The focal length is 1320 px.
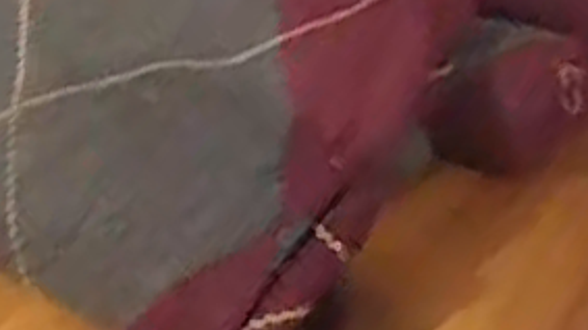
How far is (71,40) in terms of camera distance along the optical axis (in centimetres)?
56.5

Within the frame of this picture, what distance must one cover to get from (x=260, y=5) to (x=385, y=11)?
0.057 metres

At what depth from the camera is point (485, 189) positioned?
59.7 centimetres

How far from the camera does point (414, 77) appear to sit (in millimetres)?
586

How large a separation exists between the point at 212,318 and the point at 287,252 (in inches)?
1.44

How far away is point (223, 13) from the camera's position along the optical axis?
573 millimetres

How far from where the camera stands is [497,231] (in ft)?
1.968

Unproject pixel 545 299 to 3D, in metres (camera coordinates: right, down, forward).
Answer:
(0.115, 0.062, 0.610)

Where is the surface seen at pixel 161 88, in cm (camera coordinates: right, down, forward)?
(-5.5, -3.2, 54.6)

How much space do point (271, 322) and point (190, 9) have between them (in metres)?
0.160

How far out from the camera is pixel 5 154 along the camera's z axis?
0.535 m

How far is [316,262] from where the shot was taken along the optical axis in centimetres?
49.2

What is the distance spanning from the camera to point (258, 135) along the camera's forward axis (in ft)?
1.781

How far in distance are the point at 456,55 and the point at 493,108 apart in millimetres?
33

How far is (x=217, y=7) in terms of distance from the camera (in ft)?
1.884

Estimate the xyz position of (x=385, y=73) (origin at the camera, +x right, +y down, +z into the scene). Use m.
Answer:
(0.040, -0.040, 0.582)

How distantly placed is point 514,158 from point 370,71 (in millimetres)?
83
